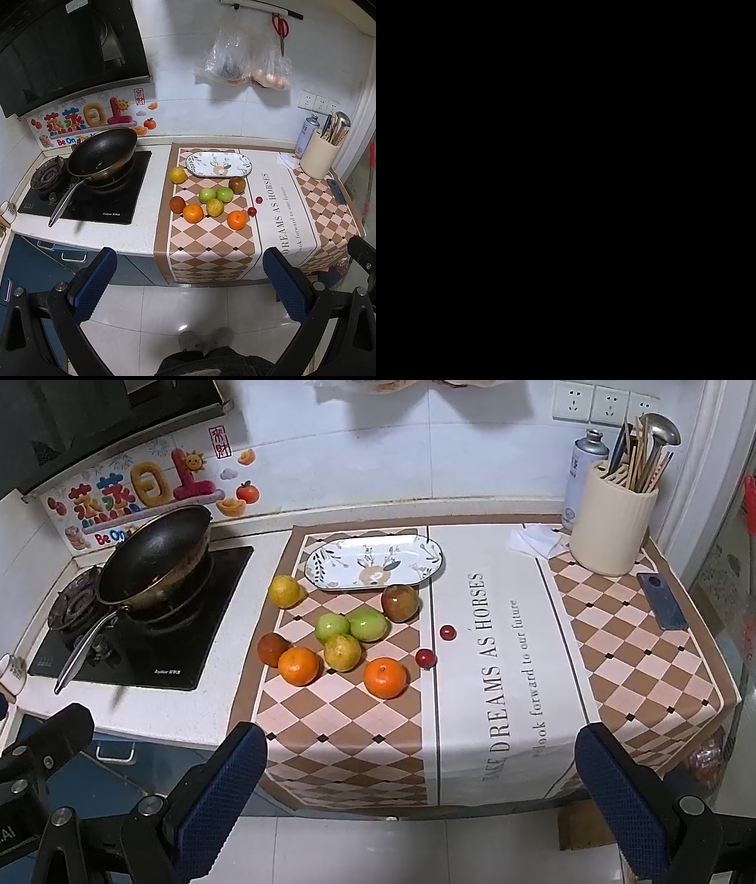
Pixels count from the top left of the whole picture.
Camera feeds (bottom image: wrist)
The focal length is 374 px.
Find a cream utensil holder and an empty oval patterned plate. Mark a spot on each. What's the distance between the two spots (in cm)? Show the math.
Cream utensil holder: pixel (613, 531), depth: about 64.1 cm
Empty oval patterned plate: pixel (374, 562), depth: about 76.5 cm
Gap across the image: about 47.5 cm
Depth gap = 76.5 - 64.1 = 12.4 cm
Distance = sqrt(gap across the image^2 + depth gap^2) = sqrt(47.5^2 + 12.4^2) = 49.1 cm
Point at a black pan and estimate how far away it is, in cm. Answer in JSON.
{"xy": [155, 556], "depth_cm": 72.8}
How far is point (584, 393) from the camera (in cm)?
63.1
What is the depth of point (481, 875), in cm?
97.9
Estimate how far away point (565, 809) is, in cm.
106.1
